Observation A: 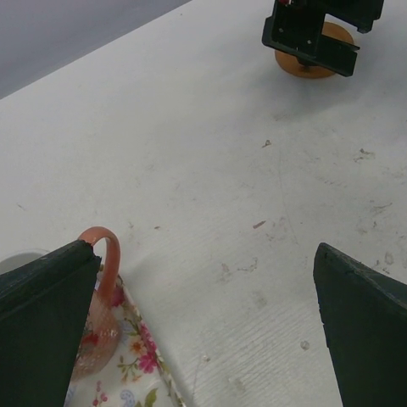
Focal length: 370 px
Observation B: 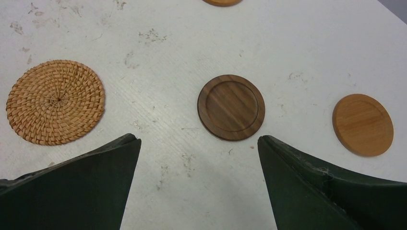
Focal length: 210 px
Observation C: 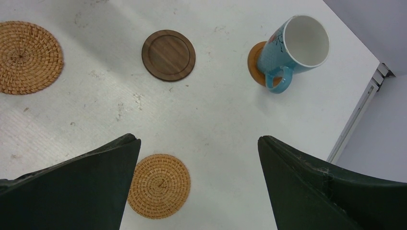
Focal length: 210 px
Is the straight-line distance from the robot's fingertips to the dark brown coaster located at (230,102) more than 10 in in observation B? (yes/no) no
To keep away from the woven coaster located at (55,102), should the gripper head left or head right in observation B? right
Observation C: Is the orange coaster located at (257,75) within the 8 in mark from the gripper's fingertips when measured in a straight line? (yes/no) no
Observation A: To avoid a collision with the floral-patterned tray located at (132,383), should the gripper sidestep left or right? right
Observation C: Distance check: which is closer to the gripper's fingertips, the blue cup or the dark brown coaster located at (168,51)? the dark brown coaster
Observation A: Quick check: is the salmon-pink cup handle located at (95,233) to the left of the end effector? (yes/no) yes
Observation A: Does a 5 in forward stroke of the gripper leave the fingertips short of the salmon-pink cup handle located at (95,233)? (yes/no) no
